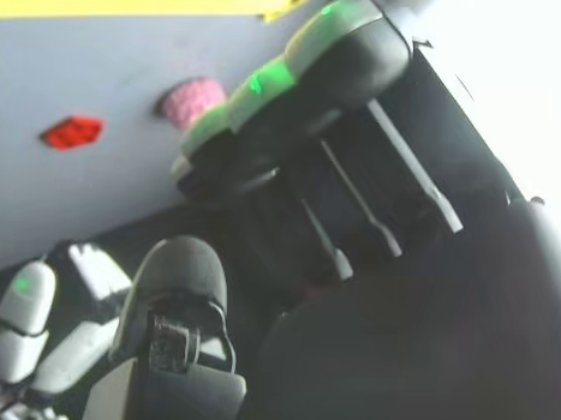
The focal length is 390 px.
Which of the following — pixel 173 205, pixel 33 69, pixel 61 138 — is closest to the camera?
pixel 33 69

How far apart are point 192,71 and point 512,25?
1.013 feet

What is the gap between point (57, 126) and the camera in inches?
15.48

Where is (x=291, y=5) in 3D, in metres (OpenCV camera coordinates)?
(0.010, -0.202, 0.379)

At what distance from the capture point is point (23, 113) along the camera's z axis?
0.356 m

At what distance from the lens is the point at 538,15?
0.927 ft

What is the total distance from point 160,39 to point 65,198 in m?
0.278

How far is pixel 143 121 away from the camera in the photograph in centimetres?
45.8

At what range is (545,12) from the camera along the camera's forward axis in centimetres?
27.7

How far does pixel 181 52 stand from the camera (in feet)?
1.242

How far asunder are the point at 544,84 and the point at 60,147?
0.459 meters

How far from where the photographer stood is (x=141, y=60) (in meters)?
0.365

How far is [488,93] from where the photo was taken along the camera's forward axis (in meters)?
0.350

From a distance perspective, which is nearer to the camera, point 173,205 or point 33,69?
point 33,69

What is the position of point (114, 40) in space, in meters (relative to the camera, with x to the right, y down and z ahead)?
(-0.130, -0.136, 0.327)

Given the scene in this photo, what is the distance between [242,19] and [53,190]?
30.3 cm

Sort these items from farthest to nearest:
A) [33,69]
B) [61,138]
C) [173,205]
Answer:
[173,205]
[61,138]
[33,69]

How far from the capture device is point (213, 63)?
417 mm

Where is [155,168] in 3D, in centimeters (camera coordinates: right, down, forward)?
(-17.4, -6.0, 58.7)

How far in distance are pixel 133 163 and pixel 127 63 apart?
0.201 m

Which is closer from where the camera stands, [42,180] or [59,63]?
[59,63]

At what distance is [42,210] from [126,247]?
0.208 m
